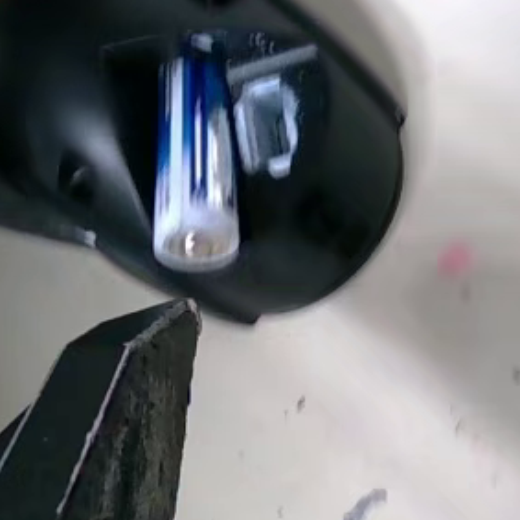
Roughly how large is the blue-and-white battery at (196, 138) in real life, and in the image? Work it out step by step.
Real size ≈ 4.0 cm
Endpoints: (196, 41), (196, 271)
Apparent size = 271 - 41 = 230 px
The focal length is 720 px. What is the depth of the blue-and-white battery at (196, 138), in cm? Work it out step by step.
Distance from the camera = focal length × real size / apparent size = 720 × 4.0 / 230 = 12.5 cm
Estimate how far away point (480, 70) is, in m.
0.14
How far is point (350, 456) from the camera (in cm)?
13.2
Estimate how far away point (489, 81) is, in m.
0.14
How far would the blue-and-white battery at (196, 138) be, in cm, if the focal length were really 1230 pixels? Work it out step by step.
Distance from the camera = focal length × real size / apparent size = 1230 × 4.0 / 230 = 21.4 cm
